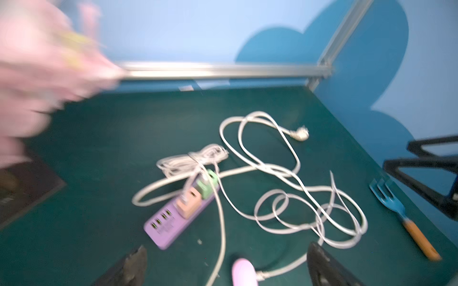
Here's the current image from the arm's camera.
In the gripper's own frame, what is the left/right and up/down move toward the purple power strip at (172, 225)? Left: 9.5cm, then down: 14.7cm.
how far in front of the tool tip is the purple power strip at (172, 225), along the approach 14.2cm.
